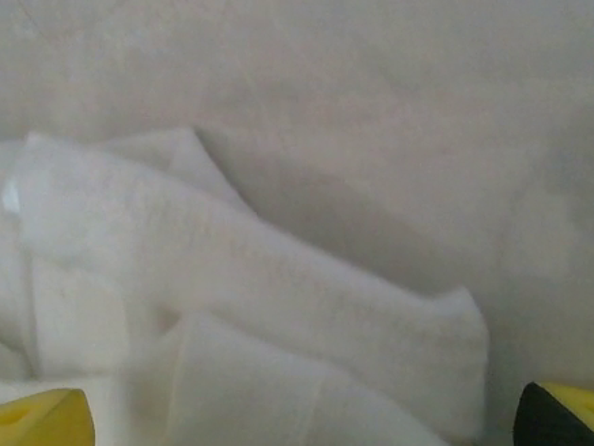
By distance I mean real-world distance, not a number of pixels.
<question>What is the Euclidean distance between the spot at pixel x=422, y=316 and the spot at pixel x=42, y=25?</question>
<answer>About 13 cm.</answer>
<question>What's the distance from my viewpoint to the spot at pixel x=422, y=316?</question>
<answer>About 10 cm.</answer>
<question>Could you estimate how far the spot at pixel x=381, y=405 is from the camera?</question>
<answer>About 10 cm.</answer>
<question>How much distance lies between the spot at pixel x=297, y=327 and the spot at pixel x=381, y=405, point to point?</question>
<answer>About 2 cm.</answer>
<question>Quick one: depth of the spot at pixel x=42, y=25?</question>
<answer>About 15 cm.</answer>
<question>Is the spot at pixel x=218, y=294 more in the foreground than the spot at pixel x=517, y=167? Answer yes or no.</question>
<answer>No.</answer>
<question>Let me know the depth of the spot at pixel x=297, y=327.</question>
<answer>About 11 cm.</answer>
